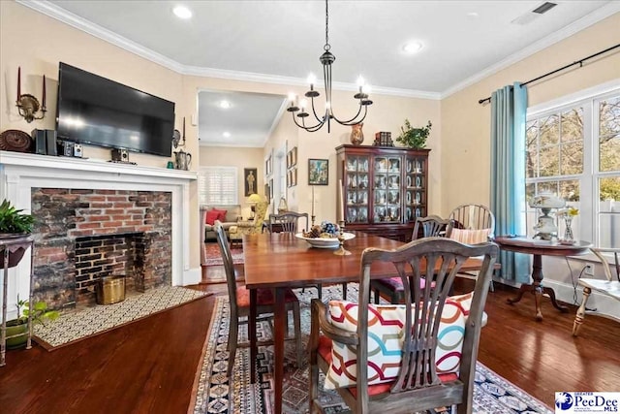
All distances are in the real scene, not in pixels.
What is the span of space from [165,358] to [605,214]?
13.0 feet

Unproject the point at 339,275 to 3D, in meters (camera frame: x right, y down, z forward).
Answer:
(0.13, 0.30, 1.31)

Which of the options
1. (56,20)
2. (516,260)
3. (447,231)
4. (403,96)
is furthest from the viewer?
(403,96)

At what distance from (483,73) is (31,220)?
4.97 metres

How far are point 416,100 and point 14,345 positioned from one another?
5326mm

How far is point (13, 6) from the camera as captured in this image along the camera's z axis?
2.49 m

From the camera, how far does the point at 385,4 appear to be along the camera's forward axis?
2.60m

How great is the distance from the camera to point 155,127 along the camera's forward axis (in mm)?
3529

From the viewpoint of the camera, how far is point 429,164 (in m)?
4.87

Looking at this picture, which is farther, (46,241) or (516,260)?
(516,260)

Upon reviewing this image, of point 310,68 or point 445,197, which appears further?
point 445,197

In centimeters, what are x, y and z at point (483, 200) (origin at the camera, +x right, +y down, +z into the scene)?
(233, -9, 407)

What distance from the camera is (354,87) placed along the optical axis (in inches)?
176

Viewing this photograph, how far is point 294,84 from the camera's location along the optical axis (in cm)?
428

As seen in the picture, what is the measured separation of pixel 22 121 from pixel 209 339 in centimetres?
240

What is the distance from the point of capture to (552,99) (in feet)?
10.5

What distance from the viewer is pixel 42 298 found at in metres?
2.66

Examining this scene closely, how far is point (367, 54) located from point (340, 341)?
3.43m

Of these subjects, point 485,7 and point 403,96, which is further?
point 403,96

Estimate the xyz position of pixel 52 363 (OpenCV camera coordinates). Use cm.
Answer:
(-168, 102, 199)

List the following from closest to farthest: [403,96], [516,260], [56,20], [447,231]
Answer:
[447,231], [56,20], [516,260], [403,96]

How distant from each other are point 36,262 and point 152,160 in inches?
59.0

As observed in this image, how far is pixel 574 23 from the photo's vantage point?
2910 millimetres
